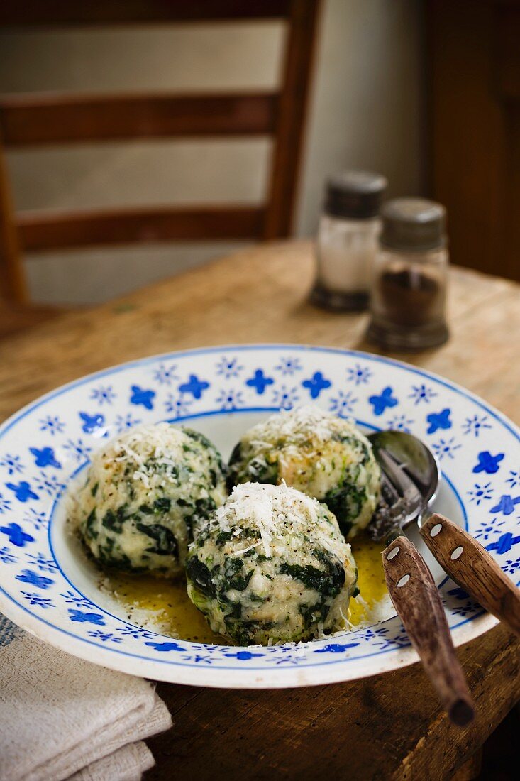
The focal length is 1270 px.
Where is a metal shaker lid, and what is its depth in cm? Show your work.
Location: (413, 225)
Opposite edges: (382, 223), (445, 226)
Size in the image = sqrt((445 - 382)^2 + (226 - 223)^2) = 63 px
Actual size ≈ 3.7 cm
Distance = focal length * actual size / size in the image = 1270 * 3.7 / 63 = 74.6 cm
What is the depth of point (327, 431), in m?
0.582
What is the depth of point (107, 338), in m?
0.793
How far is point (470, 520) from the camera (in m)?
0.567
